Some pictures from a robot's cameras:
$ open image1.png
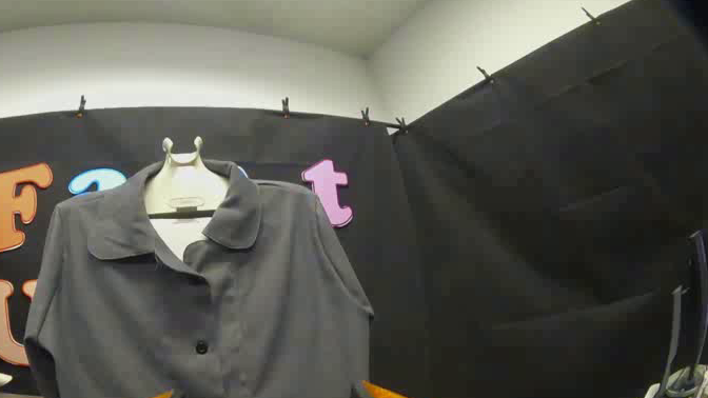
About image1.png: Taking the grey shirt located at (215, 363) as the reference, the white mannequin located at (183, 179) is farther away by 0.13 m.
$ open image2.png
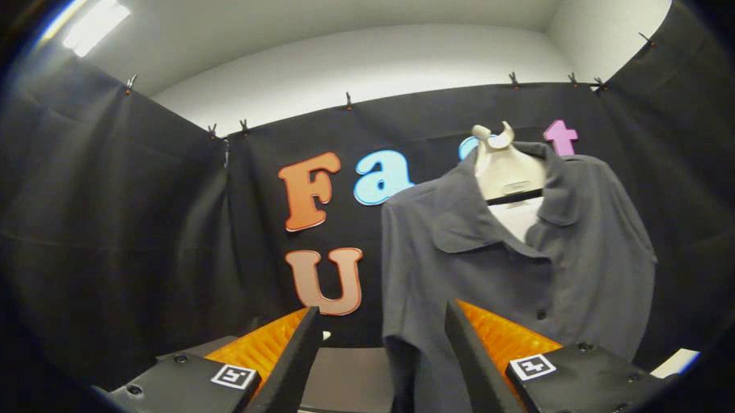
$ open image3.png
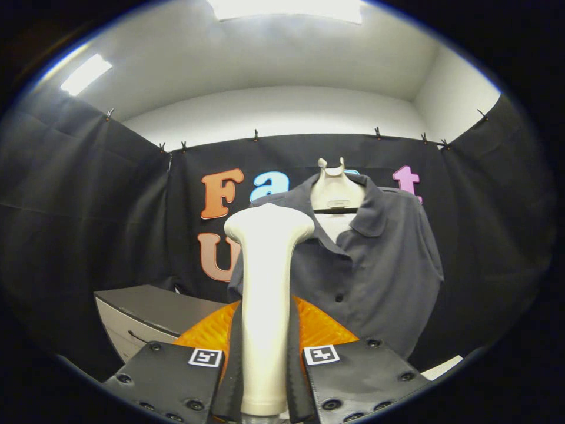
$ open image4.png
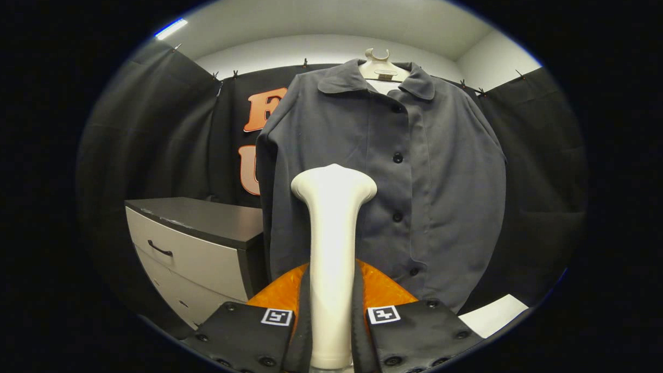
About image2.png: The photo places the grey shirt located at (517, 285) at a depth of 0.31 m.
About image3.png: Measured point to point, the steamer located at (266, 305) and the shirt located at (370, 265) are 0.31 m apart.
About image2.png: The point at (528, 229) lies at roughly 0.33 m from the camera.
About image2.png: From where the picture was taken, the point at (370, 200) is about 1.05 m away.
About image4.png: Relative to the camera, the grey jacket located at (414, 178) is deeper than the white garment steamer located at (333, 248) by 0.13 m.
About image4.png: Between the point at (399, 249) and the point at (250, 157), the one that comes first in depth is the point at (399, 249).
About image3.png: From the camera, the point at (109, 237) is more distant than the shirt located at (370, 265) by 0.38 m.
